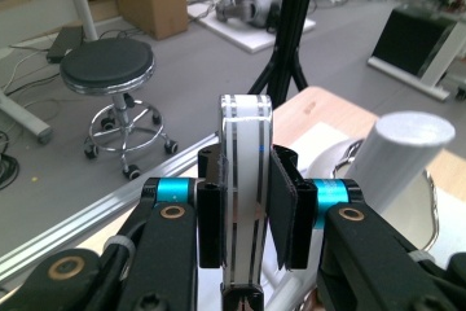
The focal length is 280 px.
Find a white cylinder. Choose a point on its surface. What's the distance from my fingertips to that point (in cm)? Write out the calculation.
Where the fingertips would meet: at (241, 174), depth: about 11.4 cm
White cylinder: at (410, 135), depth: about 8.4 cm
Ahead = object depth - fingertip depth = 8.4 - 11.4 = -3.0 cm
Right of the fingertips: about 4.8 cm
Down from the fingertips: about -1.3 cm
Straight-line distance = sqrt(ahead^2 + right^2 + down^2) = sqrt((-3.0)^2 + 4.8^2 + (-1.3)^2) = 5.8 cm
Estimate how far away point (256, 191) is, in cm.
8.7
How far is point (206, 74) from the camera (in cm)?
171.8
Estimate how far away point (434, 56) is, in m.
1.648
